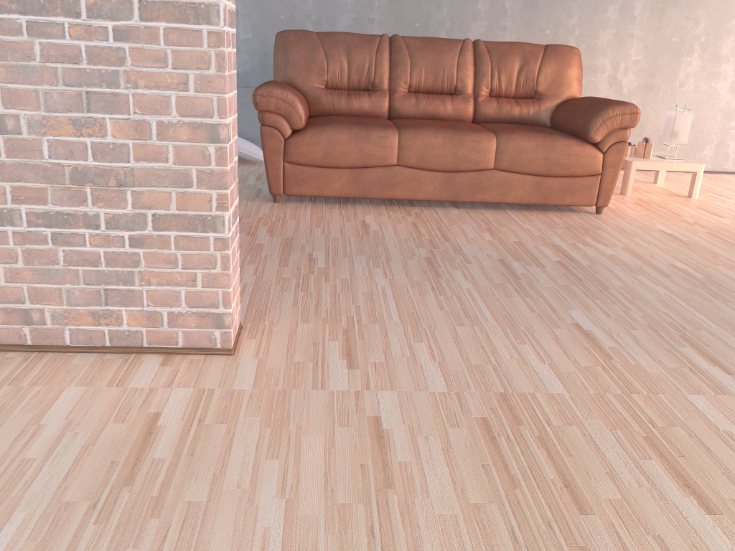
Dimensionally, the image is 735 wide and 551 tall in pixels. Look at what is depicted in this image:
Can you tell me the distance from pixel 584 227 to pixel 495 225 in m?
0.51

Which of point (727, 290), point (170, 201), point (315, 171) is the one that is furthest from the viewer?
point (315, 171)

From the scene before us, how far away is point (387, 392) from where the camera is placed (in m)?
1.68

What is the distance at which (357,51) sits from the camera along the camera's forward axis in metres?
4.10

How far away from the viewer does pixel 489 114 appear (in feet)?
13.5

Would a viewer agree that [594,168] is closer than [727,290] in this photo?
No

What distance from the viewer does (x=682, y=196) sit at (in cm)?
447

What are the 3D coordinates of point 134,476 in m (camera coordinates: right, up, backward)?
(-0.48, -0.41, -1.31)

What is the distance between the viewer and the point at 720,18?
16.8 ft

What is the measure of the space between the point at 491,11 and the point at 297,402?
4311 millimetres

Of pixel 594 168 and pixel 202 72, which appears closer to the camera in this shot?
pixel 202 72

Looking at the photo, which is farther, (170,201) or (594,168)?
(594,168)

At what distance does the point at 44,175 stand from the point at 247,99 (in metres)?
3.48

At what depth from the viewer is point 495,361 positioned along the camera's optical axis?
6.19ft

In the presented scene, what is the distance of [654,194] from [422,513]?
155 inches

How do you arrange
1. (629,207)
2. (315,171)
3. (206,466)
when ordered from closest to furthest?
(206,466)
(315,171)
(629,207)

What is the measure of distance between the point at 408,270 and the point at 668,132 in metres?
2.86

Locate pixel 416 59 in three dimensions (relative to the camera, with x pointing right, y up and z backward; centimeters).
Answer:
(32, 140, -412)

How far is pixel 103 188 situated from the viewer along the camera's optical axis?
1.66 metres

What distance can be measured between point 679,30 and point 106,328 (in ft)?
16.8

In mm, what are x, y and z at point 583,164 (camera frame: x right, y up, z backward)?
(1243, 637, -3656)

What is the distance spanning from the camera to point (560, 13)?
16.5 feet

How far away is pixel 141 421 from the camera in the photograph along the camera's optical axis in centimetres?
150
